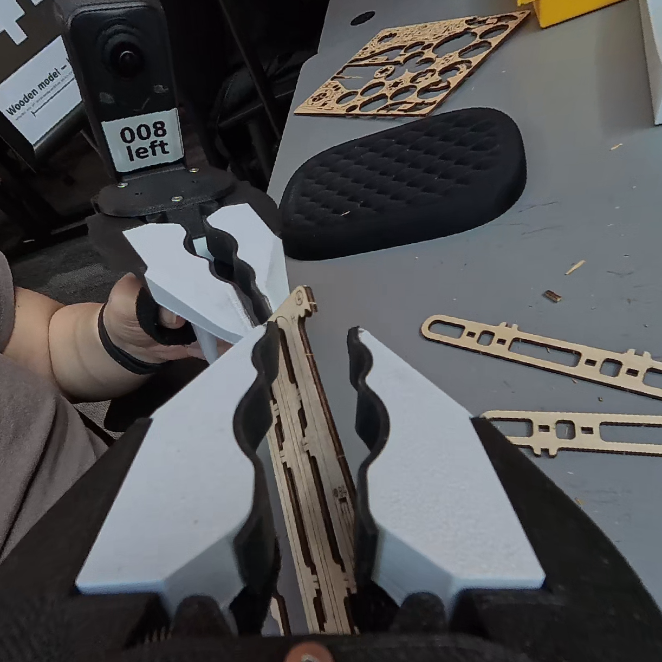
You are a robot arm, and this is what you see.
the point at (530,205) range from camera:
0.290 meters
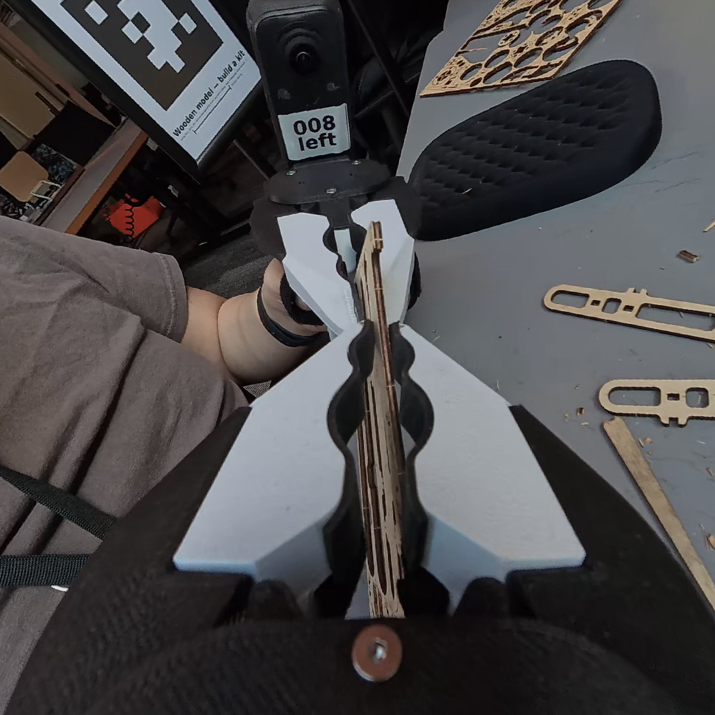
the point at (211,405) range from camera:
0.347 meters
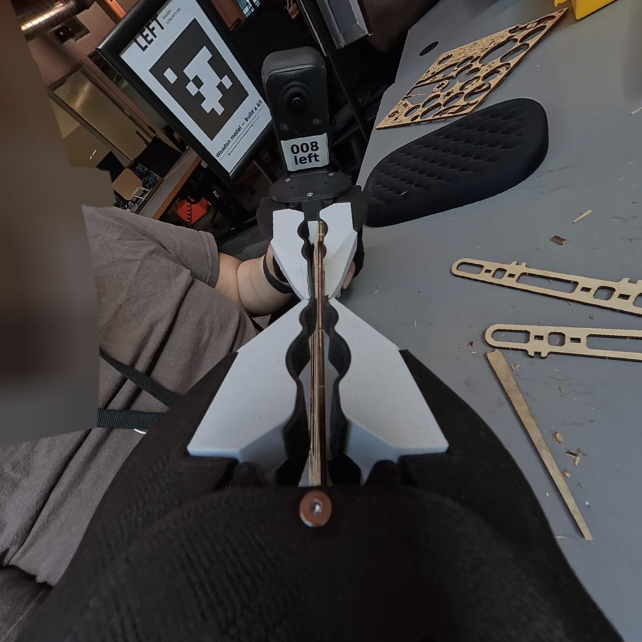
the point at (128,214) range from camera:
0.360 meters
